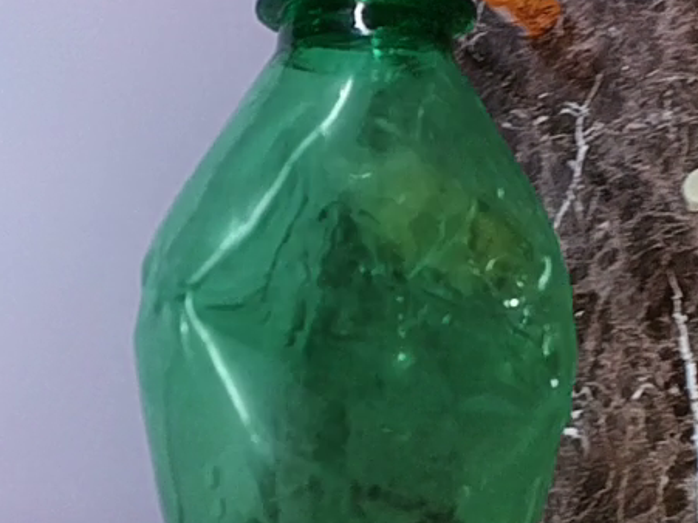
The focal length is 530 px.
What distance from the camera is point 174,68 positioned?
0.65 m

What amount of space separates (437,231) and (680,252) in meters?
0.35

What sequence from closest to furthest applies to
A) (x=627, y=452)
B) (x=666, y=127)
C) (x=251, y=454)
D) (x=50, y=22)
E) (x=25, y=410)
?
1. (x=251, y=454)
2. (x=627, y=452)
3. (x=666, y=127)
4. (x=25, y=410)
5. (x=50, y=22)

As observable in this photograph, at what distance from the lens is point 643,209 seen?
1.192ft

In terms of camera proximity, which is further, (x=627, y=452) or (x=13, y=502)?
(x=13, y=502)

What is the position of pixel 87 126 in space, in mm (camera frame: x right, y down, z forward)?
(-313, -167, 573)

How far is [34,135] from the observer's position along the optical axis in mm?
533

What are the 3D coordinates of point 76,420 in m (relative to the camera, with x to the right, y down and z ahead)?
(-0.309, 0.178, 0.530)

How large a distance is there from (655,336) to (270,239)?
0.35 m

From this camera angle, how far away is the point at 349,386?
5.1 cm

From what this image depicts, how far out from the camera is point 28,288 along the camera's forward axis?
516 millimetres

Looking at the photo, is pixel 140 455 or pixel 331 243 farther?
pixel 140 455

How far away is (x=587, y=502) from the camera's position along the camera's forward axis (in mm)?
305

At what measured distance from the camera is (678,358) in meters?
0.30

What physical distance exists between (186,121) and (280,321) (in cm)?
66.2

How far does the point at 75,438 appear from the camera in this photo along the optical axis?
526 mm

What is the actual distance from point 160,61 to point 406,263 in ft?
2.26

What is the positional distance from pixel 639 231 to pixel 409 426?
376 millimetres

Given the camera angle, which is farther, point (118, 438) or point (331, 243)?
point (118, 438)

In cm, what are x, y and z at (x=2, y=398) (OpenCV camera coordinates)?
(-38.0, 14.7, 48.3)

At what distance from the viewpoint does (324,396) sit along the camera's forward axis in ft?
0.17

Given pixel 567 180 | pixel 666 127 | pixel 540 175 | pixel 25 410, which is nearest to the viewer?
pixel 666 127

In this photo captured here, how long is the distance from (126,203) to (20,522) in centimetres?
40.0
